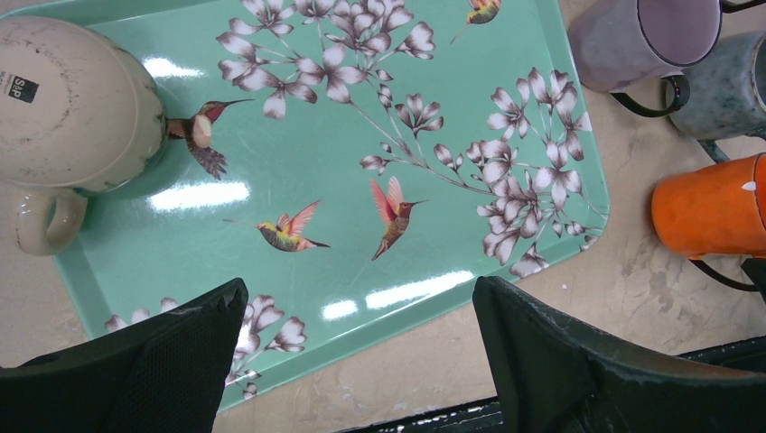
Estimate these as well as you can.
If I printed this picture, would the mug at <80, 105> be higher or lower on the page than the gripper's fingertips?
higher
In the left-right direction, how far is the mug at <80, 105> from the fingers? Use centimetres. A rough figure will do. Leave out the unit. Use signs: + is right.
-15
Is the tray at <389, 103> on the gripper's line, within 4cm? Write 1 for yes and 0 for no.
0
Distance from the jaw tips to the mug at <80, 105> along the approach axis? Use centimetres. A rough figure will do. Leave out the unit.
9
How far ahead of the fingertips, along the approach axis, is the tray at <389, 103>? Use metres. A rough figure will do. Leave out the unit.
0.21
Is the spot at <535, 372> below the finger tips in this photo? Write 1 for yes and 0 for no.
1
